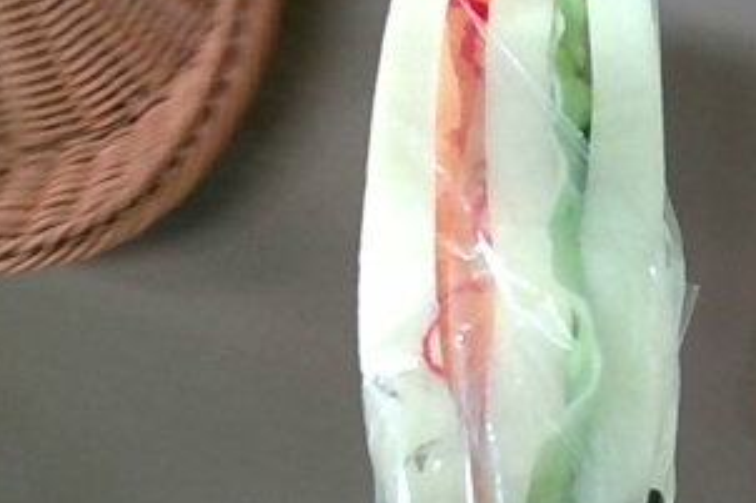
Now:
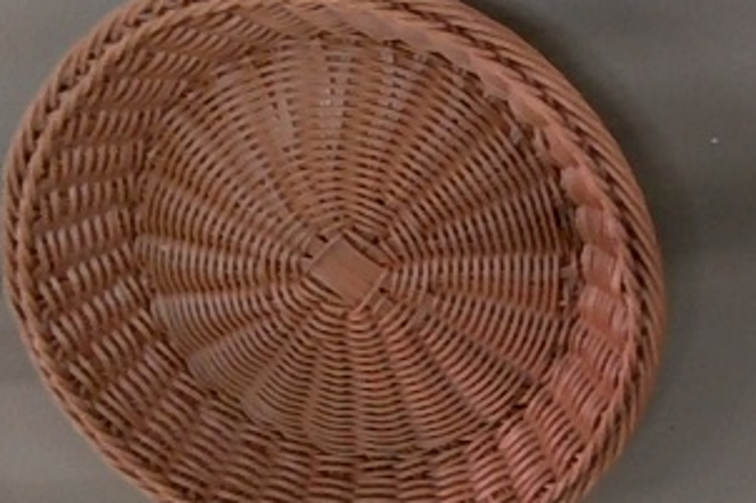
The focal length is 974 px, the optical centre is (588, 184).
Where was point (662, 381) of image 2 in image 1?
[309, 145]
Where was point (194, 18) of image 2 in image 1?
out of view
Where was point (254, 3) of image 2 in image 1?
out of view
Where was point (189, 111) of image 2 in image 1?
out of view
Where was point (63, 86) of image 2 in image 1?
out of view
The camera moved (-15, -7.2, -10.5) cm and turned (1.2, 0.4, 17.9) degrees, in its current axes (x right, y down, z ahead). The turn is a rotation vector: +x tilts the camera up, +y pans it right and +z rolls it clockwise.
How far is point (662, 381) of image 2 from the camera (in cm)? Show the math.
Match in image 1: (309, 145)
Lens distortion: small
Corrected for the turn = (309, 145) rotated by (-1.2, -0.4, -17.9) degrees = (306, 254)
Disparity in x = 306 − 662 = -356 px
Pixels from centre = 306 − 588 = -282 px
Depth = (focal length × move right − pixels from centre × move ahead) / disparity = (974 × (-15) − (-282) × (-10.5)) / (-356) = (-14610 − 2961) / (-356) = -17571 / (-356) = 49.4 cm
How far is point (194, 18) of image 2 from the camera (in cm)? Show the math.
Match in image 1: out of view, so can't triangulate
Depth ≈ 39.5 cm
